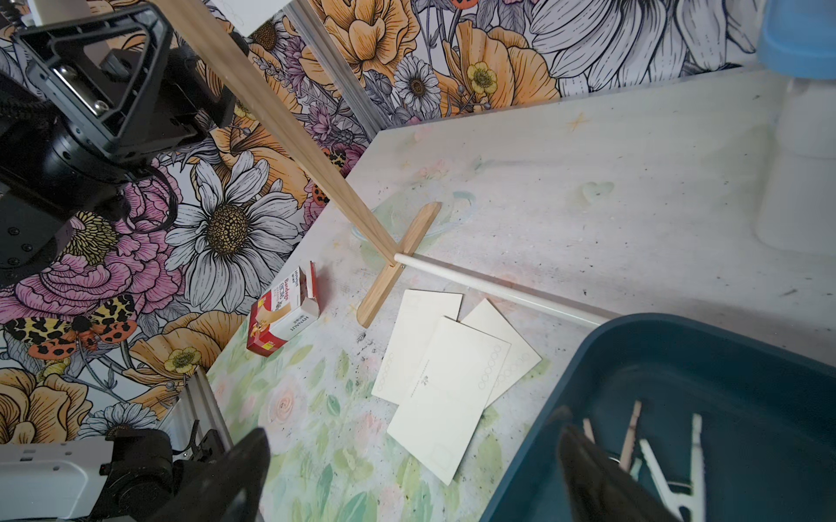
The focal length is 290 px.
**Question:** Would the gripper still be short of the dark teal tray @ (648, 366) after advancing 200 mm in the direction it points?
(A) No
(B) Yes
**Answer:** A

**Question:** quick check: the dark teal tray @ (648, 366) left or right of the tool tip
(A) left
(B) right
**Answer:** B

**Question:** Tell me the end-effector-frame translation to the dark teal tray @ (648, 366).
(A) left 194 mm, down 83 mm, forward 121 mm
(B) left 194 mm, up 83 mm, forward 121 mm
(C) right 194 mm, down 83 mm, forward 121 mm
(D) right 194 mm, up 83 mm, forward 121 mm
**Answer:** C

